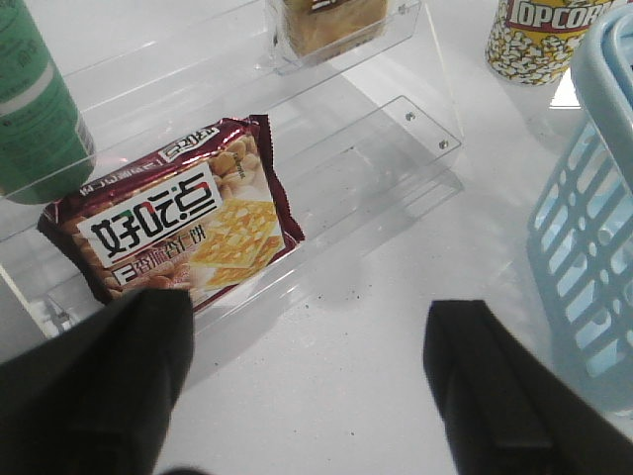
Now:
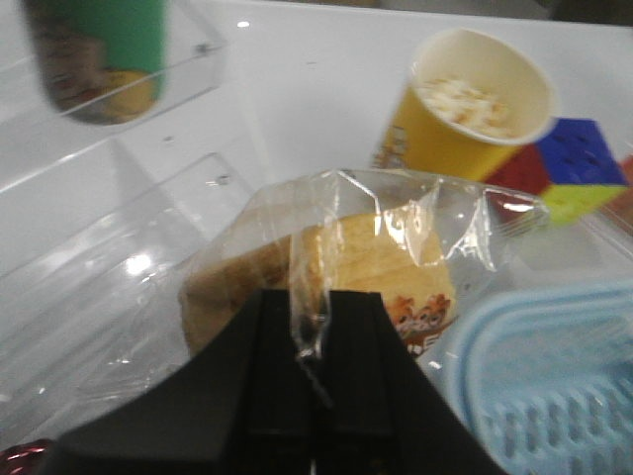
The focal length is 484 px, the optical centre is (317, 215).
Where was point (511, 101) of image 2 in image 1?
out of view
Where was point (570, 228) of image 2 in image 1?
out of view
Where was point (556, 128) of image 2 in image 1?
out of view
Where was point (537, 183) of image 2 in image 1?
out of view
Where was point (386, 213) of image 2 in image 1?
out of view
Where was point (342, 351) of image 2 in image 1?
on the gripper
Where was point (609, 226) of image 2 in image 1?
out of view
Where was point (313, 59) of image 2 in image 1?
out of view
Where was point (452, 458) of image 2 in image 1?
on the gripper
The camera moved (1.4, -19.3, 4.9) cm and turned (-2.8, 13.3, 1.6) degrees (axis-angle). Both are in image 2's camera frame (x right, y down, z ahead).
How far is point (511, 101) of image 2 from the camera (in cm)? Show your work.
Same point in image 1: out of view, so can't triangulate
Estimated depth ≈ 39.0 cm
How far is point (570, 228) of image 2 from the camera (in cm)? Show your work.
Same point in image 1: out of view, so can't triangulate
Estimated depth ≈ 55.8 cm
